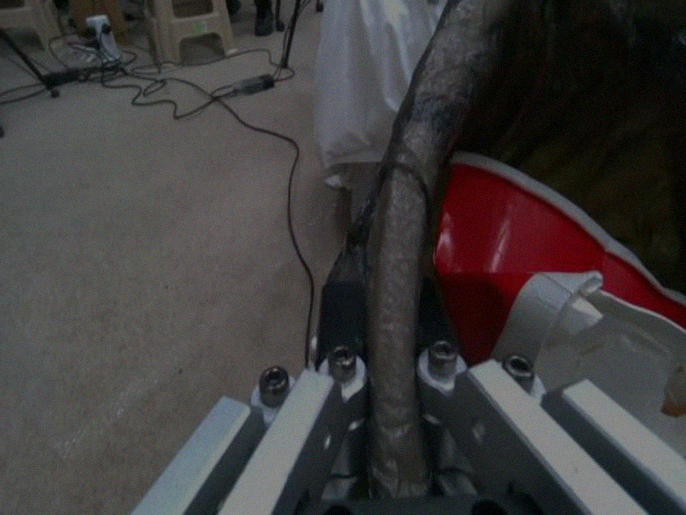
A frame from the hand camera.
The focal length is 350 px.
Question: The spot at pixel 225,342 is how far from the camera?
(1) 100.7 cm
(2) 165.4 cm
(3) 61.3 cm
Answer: 3

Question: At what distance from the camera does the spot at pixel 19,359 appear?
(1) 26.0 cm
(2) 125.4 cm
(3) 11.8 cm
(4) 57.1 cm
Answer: 4

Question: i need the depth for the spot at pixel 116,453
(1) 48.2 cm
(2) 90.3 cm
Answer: 1

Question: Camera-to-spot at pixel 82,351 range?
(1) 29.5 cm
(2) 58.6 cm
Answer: 2

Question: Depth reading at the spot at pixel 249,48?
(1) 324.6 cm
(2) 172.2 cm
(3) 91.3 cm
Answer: 2

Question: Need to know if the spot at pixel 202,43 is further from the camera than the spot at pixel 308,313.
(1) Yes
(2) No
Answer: 1

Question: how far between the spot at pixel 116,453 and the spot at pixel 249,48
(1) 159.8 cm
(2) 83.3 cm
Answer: 1

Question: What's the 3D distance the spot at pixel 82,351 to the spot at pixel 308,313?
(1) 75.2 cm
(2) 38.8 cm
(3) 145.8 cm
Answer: 2

